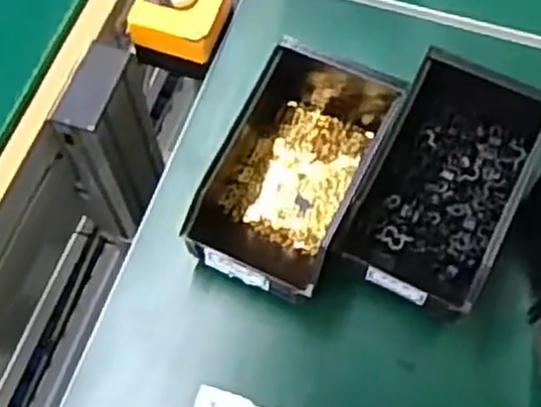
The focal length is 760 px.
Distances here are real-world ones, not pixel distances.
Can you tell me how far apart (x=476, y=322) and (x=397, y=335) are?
0.057m

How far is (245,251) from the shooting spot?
0.577 meters

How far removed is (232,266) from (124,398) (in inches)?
4.80

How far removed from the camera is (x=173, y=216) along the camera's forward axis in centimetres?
57.9

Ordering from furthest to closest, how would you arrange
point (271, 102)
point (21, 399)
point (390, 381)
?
point (21, 399) → point (271, 102) → point (390, 381)

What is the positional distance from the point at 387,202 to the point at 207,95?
0.591 feet

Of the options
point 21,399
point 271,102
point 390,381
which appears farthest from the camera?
point 21,399

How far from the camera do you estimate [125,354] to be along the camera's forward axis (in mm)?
549

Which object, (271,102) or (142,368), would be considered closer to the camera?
(142,368)

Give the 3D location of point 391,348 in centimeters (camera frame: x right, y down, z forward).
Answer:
(8.5, 10.2, 54.2)

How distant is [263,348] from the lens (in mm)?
548

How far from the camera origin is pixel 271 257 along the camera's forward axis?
57.3cm

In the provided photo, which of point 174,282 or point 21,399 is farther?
point 21,399

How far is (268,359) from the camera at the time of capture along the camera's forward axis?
54.6 centimetres

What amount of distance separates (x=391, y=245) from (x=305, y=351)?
0.098 m

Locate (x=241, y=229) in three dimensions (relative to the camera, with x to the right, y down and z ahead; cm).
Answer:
(-2.2, 2.0, 58.1)

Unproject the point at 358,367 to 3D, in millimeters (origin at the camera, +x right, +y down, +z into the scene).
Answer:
(62, 115, 540)

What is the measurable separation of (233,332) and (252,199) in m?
0.105

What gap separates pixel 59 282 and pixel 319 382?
460mm

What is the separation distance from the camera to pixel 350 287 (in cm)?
55.5

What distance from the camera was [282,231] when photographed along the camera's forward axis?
1.899ft

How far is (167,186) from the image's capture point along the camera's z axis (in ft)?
1.937
